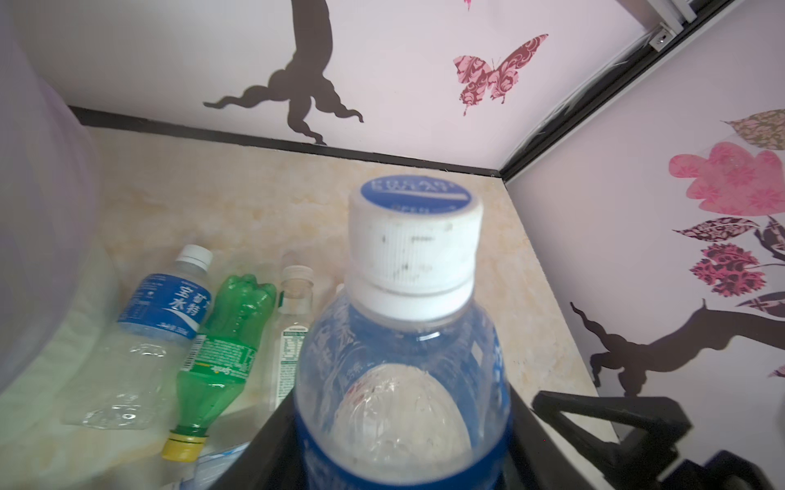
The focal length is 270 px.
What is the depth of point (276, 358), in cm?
28.7
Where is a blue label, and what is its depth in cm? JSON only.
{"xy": [170, 301], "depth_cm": 25.9}
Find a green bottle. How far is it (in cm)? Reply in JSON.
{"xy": [219, 361], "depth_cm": 26.0}
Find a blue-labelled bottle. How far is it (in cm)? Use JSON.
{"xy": [115, 390], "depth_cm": 22.7}
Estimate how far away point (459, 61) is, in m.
0.49
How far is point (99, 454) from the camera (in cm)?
24.2
